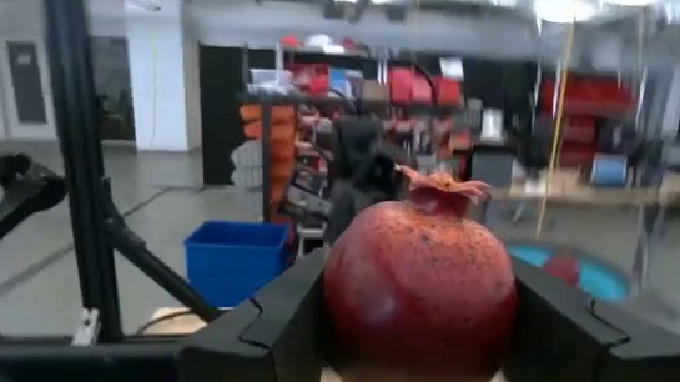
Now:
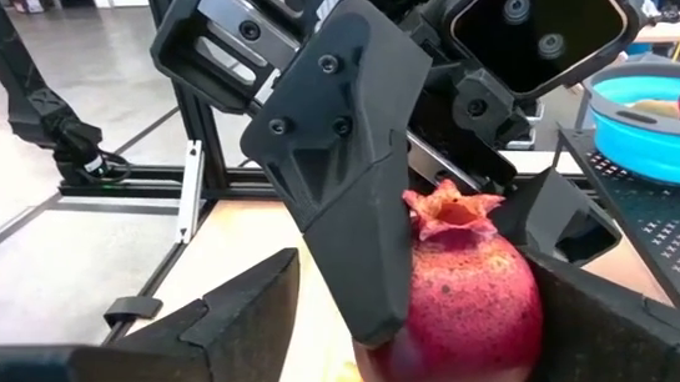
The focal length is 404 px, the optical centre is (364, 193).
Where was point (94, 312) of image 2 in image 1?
out of view
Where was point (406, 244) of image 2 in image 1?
moved
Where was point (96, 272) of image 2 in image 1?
out of view
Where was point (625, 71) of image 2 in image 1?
hidden
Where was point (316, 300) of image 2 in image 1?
out of view
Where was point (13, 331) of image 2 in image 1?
out of view
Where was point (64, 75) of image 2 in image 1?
out of view
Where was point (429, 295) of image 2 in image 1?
moved
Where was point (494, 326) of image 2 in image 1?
moved
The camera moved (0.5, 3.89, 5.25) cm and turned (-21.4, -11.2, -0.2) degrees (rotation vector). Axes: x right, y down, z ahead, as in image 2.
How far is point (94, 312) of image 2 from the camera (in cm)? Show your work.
Same point in image 1: out of view, so can't triangulate
Depth by eye ≈ 145.9 cm
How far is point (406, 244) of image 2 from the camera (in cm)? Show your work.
Same point in image 1: it moved, so can't triangulate
Depth by eye ≈ 8.0 cm
